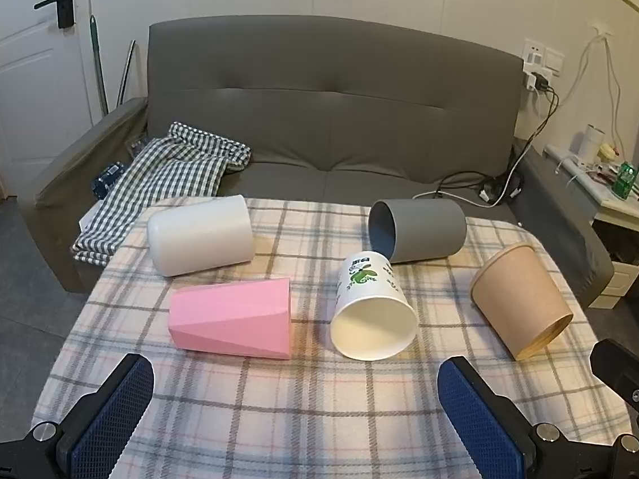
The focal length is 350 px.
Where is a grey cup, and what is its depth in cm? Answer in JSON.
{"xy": [419, 229], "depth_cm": 34.9}
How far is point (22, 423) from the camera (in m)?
0.64
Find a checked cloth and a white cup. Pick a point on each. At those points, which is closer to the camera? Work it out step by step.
Checked cloth: at (160, 177), depth ≈ 81.0 cm
White cup: at (201, 235), depth ≈ 32.6 cm
Compare the depths: 32.6 < 81.0
Closer to the camera: white cup
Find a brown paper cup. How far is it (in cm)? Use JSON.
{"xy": [519, 299], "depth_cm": 26.4}
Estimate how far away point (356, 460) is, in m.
0.22
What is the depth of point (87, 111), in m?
1.12
